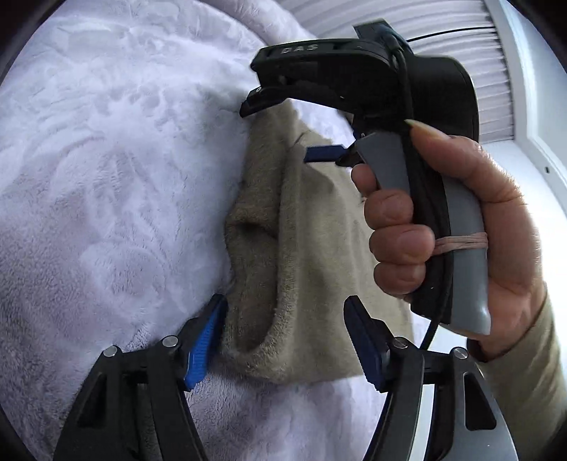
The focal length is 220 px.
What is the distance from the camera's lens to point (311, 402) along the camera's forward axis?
0.117 meters

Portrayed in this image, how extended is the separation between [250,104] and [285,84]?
3.5 centimetres

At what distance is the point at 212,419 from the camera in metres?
0.065

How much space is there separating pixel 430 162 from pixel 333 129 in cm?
37.0

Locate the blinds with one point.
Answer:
(457, 46)

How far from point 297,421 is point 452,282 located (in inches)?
4.53

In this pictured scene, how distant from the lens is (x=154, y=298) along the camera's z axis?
70 millimetres

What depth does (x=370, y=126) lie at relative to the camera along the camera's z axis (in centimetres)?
9.8

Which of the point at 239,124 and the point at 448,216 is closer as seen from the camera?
the point at 448,216

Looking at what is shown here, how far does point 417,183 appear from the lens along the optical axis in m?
0.074

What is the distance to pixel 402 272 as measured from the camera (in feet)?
0.247

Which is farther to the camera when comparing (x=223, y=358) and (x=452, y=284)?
(x=223, y=358)

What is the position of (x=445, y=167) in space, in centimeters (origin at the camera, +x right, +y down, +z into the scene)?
(6.2, -2.9, 6.5)

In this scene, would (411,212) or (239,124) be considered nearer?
(411,212)

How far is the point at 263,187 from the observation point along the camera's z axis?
123 millimetres

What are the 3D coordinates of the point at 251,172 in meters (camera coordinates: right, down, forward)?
(-0.021, -0.043, 0.129)

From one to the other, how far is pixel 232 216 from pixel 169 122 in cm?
6.4

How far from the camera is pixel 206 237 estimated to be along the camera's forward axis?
0.330 ft
